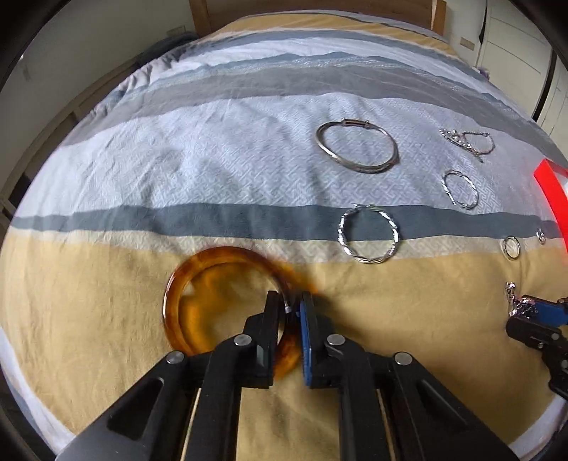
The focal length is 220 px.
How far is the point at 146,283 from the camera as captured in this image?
112mm

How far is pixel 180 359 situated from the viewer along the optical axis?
2.49 inches

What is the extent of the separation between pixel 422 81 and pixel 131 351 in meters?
0.526

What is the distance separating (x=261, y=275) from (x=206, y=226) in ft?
0.162

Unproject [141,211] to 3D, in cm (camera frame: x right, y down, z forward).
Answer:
(-11.4, -2.3, 14.1)

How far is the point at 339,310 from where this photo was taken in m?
0.106

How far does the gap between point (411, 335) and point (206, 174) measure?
0.576 feet

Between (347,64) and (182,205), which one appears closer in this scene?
(182,205)

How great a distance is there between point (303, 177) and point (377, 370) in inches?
4.96

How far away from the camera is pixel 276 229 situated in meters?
0.130

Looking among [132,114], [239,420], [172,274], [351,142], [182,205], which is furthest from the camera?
[132,114]

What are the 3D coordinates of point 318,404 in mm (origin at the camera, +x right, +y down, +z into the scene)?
(15, 79, 84)

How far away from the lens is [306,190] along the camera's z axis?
0.143m

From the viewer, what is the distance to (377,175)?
14.8 centimetres

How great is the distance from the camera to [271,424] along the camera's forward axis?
0.078 metres

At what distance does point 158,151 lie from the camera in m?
0.183

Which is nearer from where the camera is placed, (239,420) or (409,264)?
(239,420)

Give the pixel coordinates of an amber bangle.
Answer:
[198,270]
